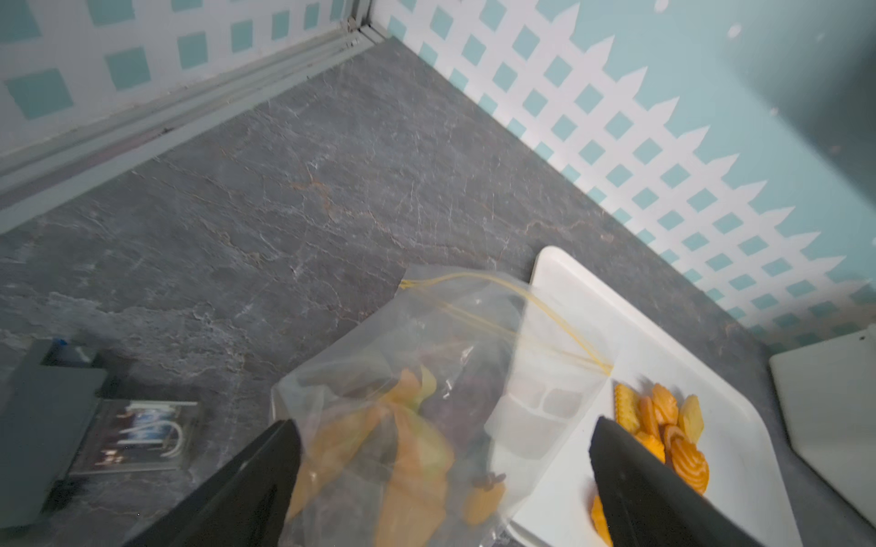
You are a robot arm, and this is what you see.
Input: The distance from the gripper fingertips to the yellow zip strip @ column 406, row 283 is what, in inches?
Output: Around 6.6 in.
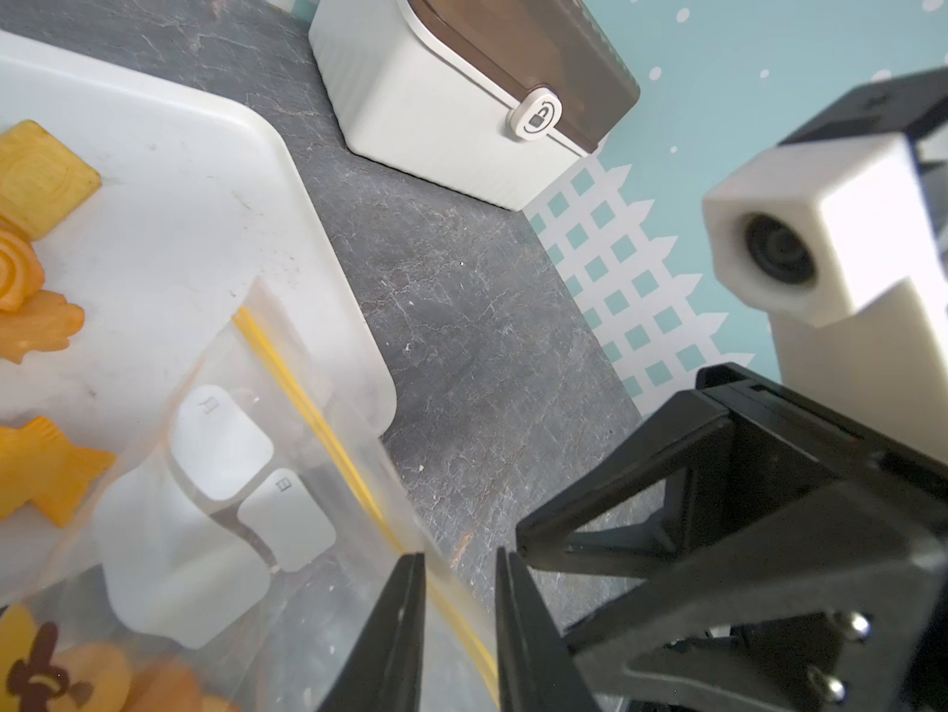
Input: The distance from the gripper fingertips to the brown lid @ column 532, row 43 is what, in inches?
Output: Around 16.4 in.
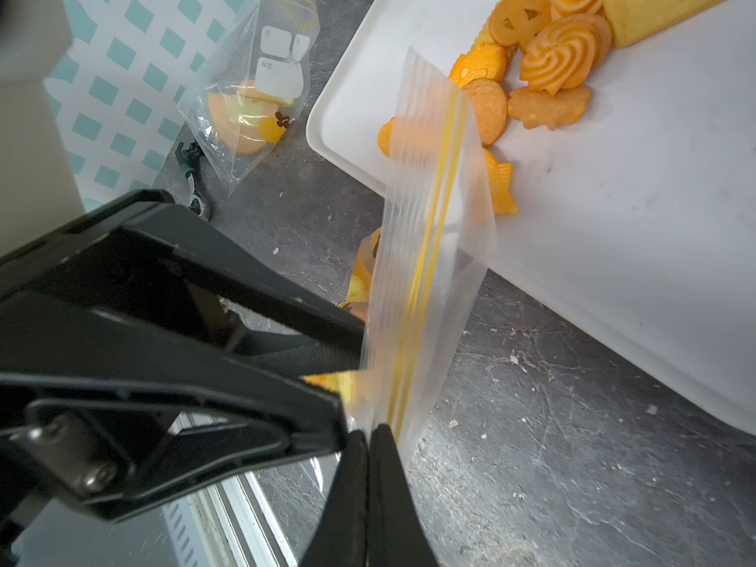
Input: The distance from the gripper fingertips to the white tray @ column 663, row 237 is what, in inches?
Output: Around 7.3 in.
